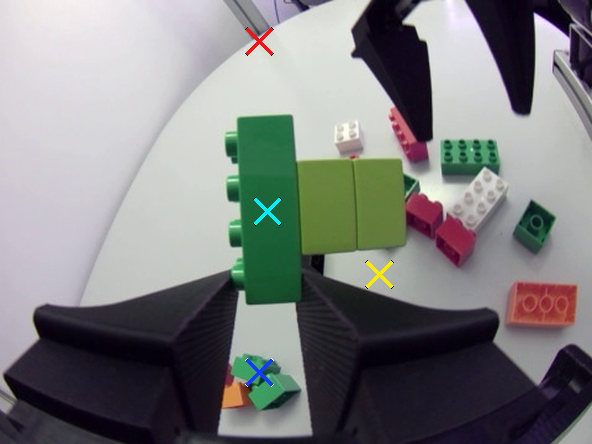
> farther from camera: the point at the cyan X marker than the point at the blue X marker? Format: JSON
{"estimate": false}
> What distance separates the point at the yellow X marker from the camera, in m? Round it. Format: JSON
{"estimate_m": 0.24}
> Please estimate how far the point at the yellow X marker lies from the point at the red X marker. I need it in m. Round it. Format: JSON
{"estimate_m": 0.75}
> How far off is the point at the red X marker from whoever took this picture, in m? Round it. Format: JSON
{"estimate_m": 0.70}
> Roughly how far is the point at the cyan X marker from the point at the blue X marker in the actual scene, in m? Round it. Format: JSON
{"estimate_m": 0.18}
